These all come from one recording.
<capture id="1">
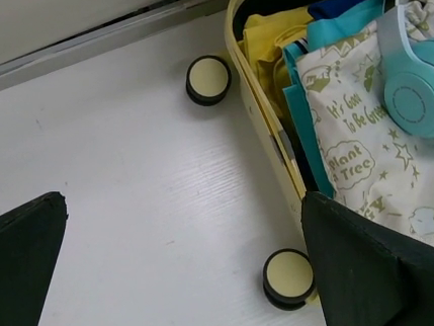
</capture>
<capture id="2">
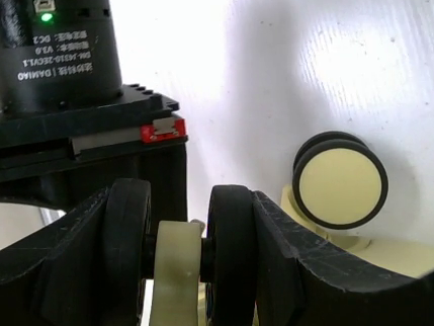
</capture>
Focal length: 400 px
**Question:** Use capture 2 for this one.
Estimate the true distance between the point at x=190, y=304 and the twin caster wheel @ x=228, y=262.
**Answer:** 18 millimetres.

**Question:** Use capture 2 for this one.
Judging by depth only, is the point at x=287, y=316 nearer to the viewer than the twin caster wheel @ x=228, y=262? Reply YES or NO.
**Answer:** YES.

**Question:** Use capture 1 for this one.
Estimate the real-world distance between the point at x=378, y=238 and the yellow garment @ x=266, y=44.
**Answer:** 358 millimetres.

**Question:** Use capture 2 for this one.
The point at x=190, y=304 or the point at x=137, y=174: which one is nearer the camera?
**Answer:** The point at x=190, y=304.

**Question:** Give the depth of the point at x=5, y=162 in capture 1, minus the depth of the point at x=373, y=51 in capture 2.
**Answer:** 223 millimetres.

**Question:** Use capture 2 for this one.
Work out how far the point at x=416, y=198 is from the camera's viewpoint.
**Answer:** 270 millimetres.

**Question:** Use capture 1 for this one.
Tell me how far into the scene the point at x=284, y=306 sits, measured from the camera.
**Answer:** 428 millimetres.

